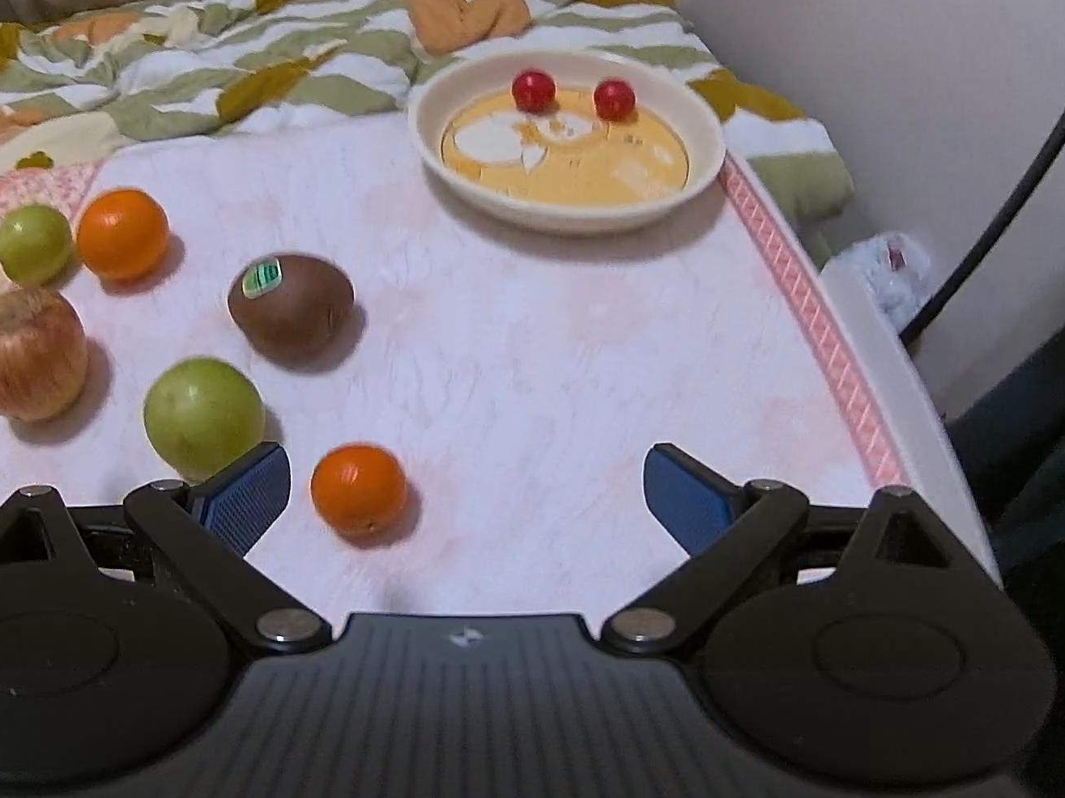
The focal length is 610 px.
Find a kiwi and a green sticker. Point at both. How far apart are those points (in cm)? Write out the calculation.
Kiwi: pixel (291, 309), depth ≈ 26.3 cm
Green sticker: pixel (262, 277), depth ≈ 26.8 cm
Difference across the image ≈ 2.1 cm
Depth difference = 26.8 − 26.3 = 0.5 cm
Total distance = √(difference across the image² + depth difference²) = √(2.1² + 0.5²) = 2.2 cm
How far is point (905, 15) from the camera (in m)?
0.56
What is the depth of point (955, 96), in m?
0.52
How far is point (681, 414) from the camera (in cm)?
26.0
